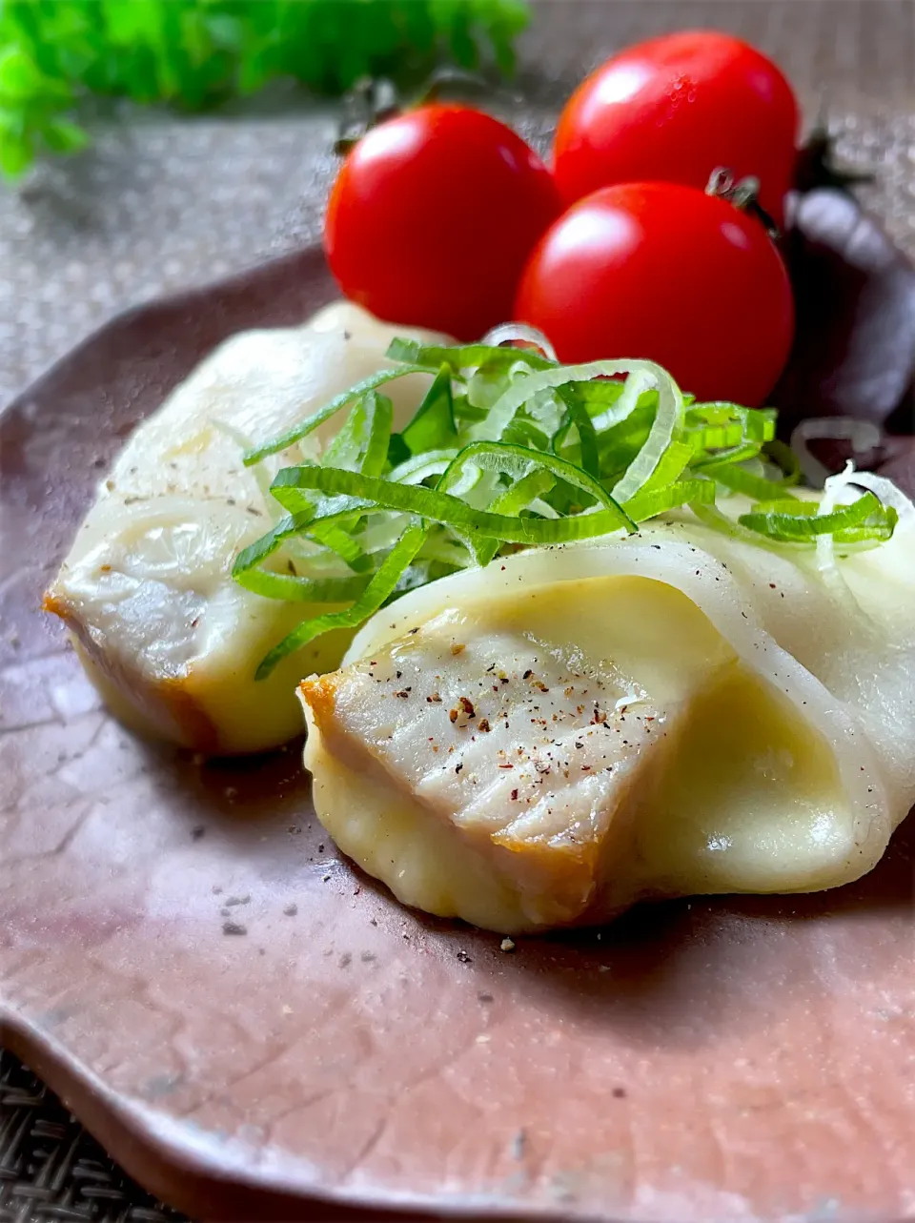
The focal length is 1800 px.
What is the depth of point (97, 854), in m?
0.16
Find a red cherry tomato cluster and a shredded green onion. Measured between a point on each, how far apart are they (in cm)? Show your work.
Red cherry tomato cluster: at (611, 233), depth ≈ 19.5 cm
Shredded green onion: at (512, 478), depth ≈ 16.0 cm
Offset across the image ≈ 3.1 cm
Depth offset = 19.5 - 16.0 = 3.5 cm
Distance = sqrt(offset across the image^2 + depth offset^2) = sqrt(3.1^2 + 3.5^2) = 4.7 cm
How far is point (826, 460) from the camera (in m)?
0.19
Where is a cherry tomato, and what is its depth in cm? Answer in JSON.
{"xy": [663, 288], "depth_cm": 19.1}
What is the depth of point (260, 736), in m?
0.17
